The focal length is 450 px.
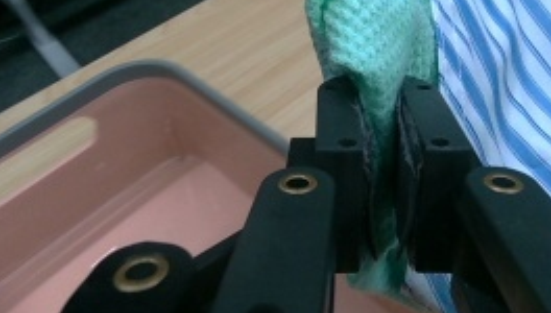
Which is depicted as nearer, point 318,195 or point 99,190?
point 318,195

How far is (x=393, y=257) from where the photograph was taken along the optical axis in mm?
102

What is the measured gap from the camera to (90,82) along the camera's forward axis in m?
0.29

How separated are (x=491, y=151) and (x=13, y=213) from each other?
282 mm

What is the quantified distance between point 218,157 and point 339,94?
22.8 centimetres

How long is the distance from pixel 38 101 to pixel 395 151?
0.41 metres

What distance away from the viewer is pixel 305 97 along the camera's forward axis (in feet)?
1.24

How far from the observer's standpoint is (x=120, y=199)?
336 millimetres

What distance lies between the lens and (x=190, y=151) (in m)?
0.35

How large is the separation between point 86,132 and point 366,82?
0.26 meters

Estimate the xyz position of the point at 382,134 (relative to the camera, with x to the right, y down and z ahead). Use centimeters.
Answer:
(2.5, -0.5, 10.1)

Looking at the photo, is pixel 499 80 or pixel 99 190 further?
pixel 99 190

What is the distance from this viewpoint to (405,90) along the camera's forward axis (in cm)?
9.9

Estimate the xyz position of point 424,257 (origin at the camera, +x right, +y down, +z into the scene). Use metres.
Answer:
(0.028, 0.019, 0.084)

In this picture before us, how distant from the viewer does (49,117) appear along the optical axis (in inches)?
11.20

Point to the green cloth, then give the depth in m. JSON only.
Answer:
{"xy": [374, 28], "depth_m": 0.095}

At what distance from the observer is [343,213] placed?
0.09m

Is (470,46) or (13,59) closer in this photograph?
(470,46)
